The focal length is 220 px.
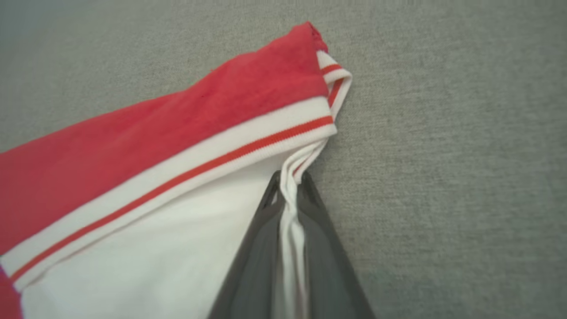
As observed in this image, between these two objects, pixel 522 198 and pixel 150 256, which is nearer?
pixel 522 198

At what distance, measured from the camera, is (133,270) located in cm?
10.1

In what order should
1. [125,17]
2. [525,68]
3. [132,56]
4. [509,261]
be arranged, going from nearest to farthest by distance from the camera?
[509,261] → [525,68] → [132,56] → [125,17]

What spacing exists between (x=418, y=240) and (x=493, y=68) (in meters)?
0.089

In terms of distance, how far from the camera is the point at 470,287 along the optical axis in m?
0.071

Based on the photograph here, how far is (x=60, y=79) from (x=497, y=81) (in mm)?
318

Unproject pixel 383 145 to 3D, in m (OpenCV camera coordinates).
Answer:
(0.044, -0.006, 0.094)

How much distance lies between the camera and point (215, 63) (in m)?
0.140

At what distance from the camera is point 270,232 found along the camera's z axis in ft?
0.233

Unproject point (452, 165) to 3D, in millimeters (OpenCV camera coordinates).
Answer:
(68, 3, 85)

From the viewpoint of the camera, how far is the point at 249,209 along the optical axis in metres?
0.097

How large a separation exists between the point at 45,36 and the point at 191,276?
0.368 m

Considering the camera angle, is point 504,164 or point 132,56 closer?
point 504,164

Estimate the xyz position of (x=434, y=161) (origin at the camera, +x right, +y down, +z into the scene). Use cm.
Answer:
(6.2, 0.1, 8.7)

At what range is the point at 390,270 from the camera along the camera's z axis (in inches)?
3.07

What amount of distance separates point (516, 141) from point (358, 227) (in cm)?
7.2

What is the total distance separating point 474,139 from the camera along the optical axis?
87 millimetres

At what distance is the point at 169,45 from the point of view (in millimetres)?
164

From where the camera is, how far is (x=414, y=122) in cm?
9.5

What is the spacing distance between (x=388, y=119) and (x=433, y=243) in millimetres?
53

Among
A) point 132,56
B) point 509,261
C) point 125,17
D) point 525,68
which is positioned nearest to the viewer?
point 509,261

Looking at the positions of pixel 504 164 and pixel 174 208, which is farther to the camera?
pixel 174 208
